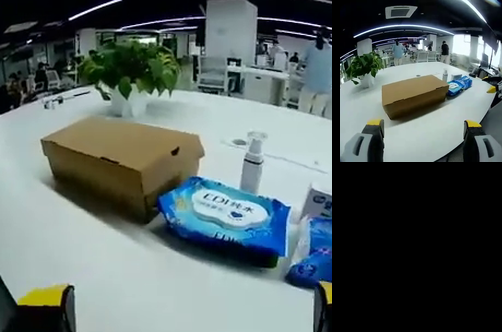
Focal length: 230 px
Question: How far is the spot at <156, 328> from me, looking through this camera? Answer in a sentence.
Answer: That's 19.4 cm.

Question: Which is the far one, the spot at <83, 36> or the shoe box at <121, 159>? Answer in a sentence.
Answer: It would be the spot at <83, 36>.

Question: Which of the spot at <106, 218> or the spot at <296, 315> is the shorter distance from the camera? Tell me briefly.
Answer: The spot at <296, 315>, I think.

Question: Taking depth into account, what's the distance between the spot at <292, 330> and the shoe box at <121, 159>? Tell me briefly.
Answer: Best guess: 31.0 cm.

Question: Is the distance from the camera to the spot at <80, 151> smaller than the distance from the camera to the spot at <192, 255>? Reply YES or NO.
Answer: NO

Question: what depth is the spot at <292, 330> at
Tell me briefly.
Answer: 16.8 cm.

